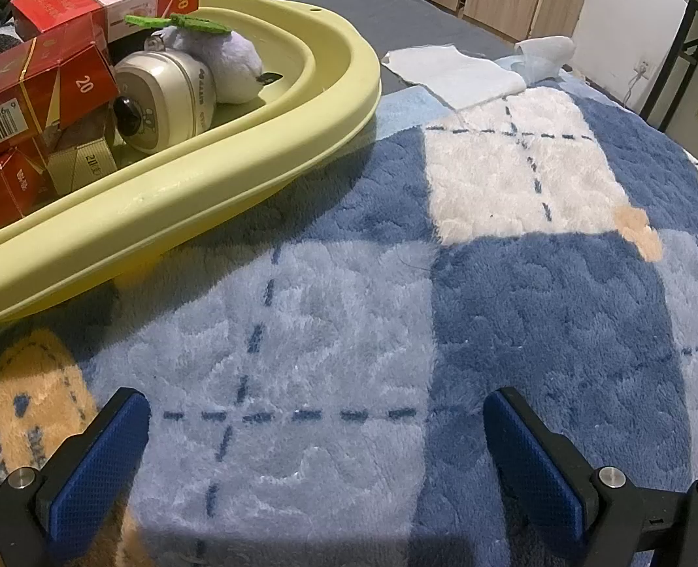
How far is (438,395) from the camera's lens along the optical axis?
0.110 m

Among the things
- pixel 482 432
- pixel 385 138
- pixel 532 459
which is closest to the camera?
pixel 532 459

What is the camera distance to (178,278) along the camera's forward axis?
12.5cm

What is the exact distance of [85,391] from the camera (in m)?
0.098

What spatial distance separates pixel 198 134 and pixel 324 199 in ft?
0.201

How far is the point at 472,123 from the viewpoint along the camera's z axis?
0.191 metres

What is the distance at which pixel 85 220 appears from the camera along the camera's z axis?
9.5cm

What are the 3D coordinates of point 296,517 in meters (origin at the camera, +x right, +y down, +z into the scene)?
(-0.012, 0.057, 0.088)

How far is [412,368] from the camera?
0.114m

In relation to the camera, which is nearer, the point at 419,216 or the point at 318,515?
the point at 318,515

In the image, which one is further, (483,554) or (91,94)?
(91,94)

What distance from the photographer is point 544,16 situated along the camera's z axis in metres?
1.297

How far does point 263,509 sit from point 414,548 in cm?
3.9

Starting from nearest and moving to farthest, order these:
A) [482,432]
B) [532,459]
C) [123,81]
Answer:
[532,459] → [482,432] → [123,81]

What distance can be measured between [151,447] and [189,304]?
0.046m

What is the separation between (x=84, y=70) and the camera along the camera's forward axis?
3.97 inches

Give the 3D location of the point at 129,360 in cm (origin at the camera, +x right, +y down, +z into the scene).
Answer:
(-6.4, 2.3, 10.6)

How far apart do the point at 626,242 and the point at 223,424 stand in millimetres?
174

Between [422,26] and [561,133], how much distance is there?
0.538ft

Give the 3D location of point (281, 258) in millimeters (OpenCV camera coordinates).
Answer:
(-22, -8, 132)

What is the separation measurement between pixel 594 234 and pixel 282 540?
6.33 inches

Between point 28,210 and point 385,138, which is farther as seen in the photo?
point 385,138

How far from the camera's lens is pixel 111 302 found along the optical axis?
0.384 feet
